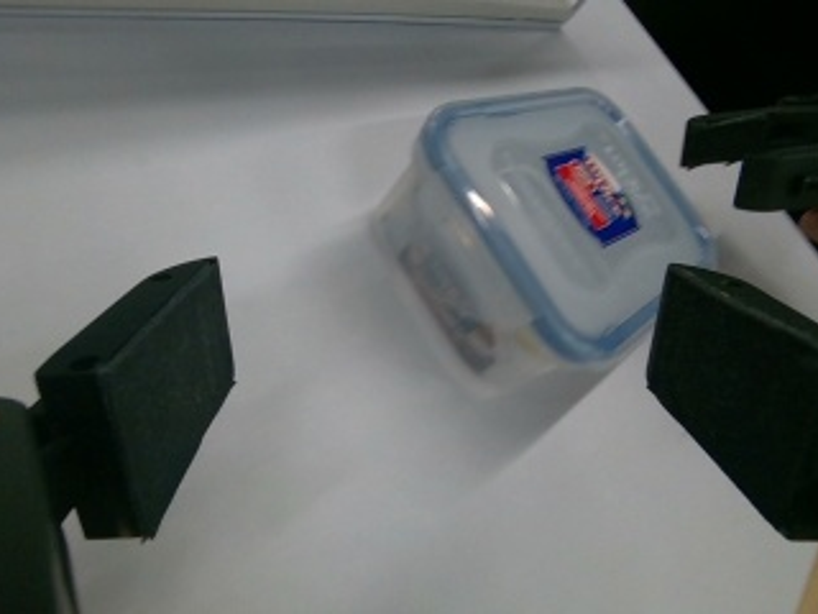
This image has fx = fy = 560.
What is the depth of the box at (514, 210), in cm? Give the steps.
Real size ~ 9.1 cm
Edge pixels: (438, 108), (622, 354)
Size in pixels = sqrt((622 - 438)**2 + (354 - 108)**2) = 307 px
Distance = focal length * real size / size in pixels = 560 * 9.1 / 307 = 16.6 cm
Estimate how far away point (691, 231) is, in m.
0.218
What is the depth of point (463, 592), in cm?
15.8
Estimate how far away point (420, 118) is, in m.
0.252
